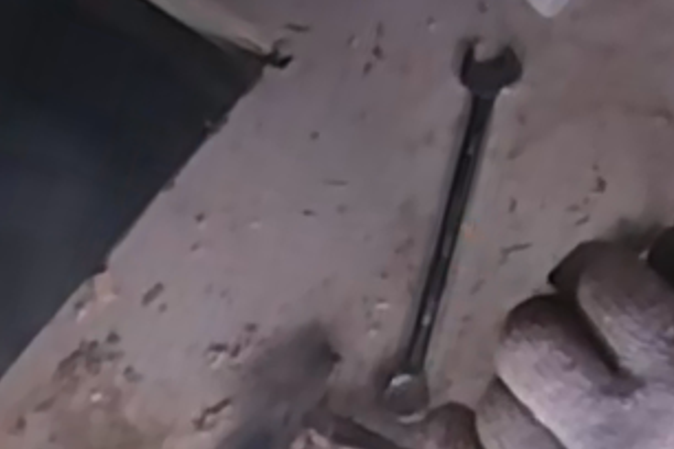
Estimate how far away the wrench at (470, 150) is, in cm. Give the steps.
Opposite edges: (496, 49), (392, 413)
Real size across the view ≈ 28.2 cm
Apparent size = √((496 − 392)² + (413 − 49)²) = 379 px
Focal length ≈ 1290 px
Distance = focal length × real size / apparent size = 1290 × 28.2 / 379 = 96.0 cm
